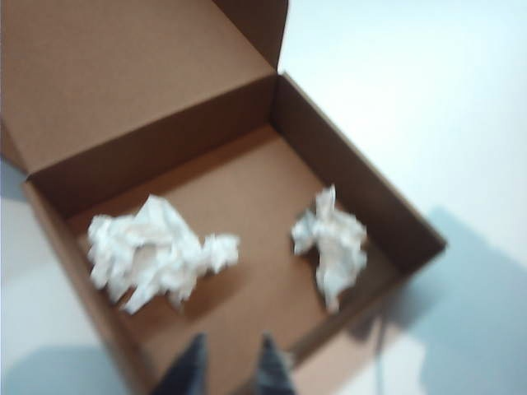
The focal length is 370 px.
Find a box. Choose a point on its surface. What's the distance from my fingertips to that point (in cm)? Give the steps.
Where the fingertips would meet: pixel (233, 348), depth: about 9.5 cm
Box: pixel (136, 99), depth: about 27.5 cm
Ahead = object depth - fingertip depth = 27.5 - 9.5 = 18.0 cm
Right of the fingertips: about -8.9 cm
Down from the fingertips: about -11.1 cm
Distance = sqrt(ahead^2 + right^2 + down^2) = sqrt(18.0^2 + (-8.9)^2 + (-11.1)^2) = 22.9 cm
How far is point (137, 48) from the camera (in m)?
0.30
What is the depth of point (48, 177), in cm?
24.4
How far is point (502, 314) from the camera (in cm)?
29.4
